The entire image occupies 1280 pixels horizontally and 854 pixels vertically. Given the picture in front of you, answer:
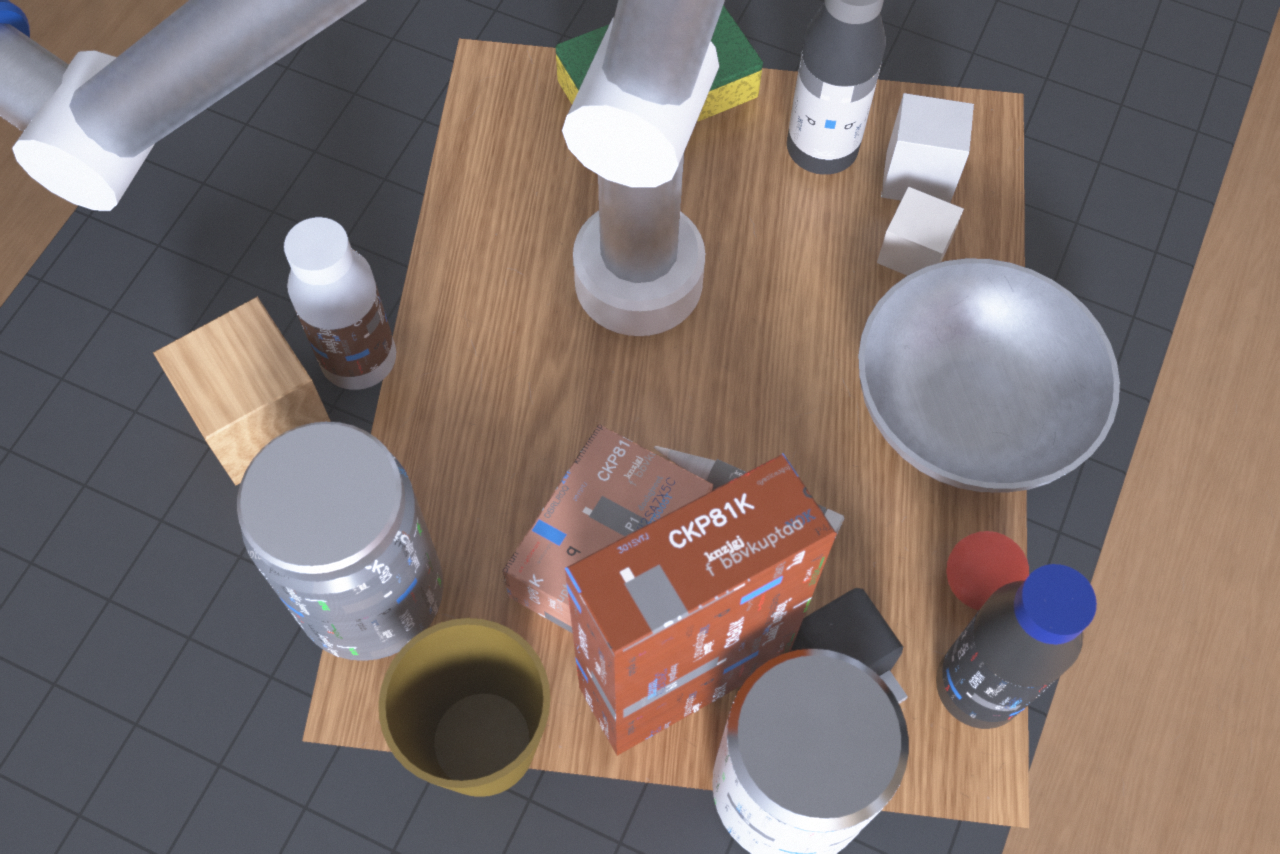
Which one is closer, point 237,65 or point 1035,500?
point 237,65

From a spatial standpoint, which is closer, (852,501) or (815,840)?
(815,840)

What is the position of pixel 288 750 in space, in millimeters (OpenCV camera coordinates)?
(-169, 156, 650)

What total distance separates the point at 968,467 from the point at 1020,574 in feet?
0.246

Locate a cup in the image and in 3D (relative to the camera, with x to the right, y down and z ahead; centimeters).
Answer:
[465,706], at (-8.5, 13.6, 65.6)

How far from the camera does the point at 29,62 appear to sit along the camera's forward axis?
0.682 meters

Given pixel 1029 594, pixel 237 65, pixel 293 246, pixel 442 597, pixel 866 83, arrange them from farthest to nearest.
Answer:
pixel 866 83 > pixel 442 597 > pixel 293 246 > pixel 237 65 > pixel 1029 594

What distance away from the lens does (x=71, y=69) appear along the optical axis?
68.4 centimetres

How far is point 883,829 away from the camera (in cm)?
63.7

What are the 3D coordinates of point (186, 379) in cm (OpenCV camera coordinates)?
(-22.5, -2.4, 67.0)

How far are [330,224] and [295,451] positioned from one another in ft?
0.422

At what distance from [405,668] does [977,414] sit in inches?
13.13

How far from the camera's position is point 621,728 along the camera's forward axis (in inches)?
23.73

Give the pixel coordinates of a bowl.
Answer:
(988, 375)

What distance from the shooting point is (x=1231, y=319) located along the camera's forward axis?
1852 millimetres

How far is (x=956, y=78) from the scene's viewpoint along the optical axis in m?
0.830

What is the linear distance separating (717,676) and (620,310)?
0.692ft

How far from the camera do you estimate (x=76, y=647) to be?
671 millimetres

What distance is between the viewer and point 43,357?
2.430 ft
